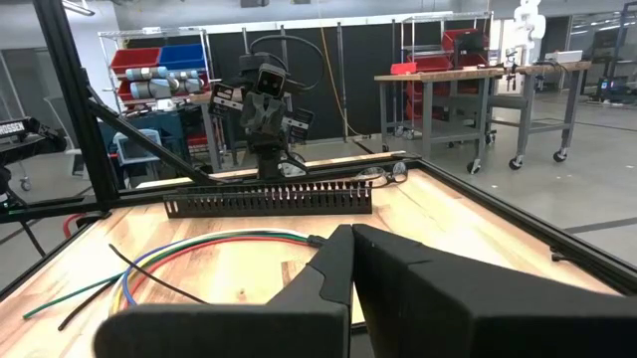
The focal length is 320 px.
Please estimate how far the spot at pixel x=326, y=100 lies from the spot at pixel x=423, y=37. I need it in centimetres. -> 166.9
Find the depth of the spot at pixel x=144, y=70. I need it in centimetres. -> 232.0
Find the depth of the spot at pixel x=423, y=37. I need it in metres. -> 4.661
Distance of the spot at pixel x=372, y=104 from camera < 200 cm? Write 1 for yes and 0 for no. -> 0
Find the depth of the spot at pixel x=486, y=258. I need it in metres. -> 0.418
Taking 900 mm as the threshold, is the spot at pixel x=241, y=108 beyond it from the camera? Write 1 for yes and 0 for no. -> 0
